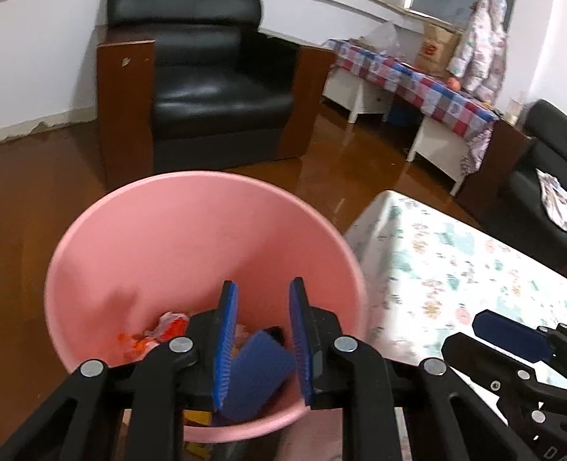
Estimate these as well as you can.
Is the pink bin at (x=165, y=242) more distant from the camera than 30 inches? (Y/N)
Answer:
N
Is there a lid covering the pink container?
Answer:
No, the container is open at the top.
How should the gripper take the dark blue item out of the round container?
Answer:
Close the fingers gently on its sides and lift it straight up, clear of the rim.
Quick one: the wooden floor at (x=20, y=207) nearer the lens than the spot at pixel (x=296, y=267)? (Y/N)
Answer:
N
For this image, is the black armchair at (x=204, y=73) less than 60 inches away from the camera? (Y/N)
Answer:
Y
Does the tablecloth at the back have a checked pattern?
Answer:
Yes, it's checked.
